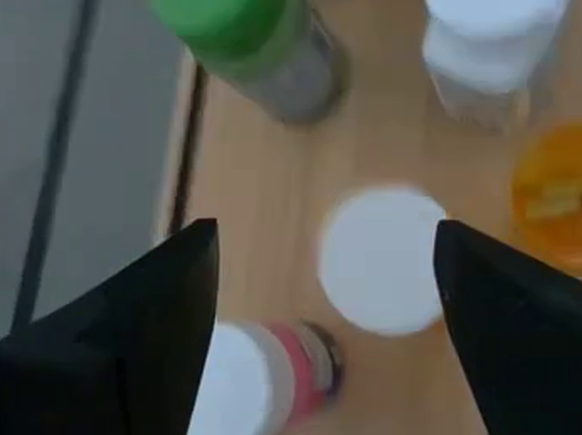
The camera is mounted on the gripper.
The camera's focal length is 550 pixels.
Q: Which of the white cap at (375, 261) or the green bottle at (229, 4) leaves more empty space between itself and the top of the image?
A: The white cap.
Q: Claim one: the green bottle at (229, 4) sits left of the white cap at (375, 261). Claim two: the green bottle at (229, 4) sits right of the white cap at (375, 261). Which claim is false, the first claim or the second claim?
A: The second claim.
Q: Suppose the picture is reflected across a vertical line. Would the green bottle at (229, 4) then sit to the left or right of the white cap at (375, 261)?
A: Right.
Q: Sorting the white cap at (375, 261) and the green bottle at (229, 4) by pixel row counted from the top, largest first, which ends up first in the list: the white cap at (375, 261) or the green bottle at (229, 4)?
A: The white cap.
